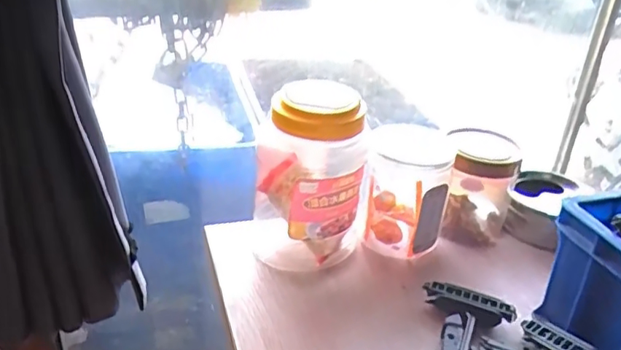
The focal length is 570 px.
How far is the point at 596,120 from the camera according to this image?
234.4 cm

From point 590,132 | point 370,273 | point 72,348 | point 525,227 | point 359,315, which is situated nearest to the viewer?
point 359,315

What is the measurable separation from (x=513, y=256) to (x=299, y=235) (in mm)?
236

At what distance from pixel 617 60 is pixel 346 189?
2147mm

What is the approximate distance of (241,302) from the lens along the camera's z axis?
0.506m

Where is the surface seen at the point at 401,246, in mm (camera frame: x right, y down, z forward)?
(91, 72, 568)

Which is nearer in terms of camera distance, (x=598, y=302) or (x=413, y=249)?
(x=598, y=302)

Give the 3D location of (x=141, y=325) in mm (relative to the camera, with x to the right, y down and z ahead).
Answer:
(-339, 301, 1133)

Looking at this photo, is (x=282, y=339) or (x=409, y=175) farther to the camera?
(x=409, y=175)

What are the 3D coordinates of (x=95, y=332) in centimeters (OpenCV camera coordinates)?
(-43.5, 31.8, 114.8)

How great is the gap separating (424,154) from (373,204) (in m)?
0.077

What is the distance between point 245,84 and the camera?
139.3 centimetres

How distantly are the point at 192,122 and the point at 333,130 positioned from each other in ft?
1.743

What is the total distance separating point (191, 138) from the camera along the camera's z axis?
1.034 metres

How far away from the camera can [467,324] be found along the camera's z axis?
1.562 feet

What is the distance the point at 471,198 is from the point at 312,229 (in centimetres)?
21.9

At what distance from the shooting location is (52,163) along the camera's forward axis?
0.597 meters

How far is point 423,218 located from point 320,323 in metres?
0.142

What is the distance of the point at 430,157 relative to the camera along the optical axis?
58.6 centimetres

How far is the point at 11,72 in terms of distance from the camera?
516 millimetres

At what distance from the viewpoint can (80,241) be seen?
64.1 cm

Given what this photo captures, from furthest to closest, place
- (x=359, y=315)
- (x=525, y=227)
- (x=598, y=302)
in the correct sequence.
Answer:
(x=525, y=227)
(x=359, y=315)
(x=598, y=302)
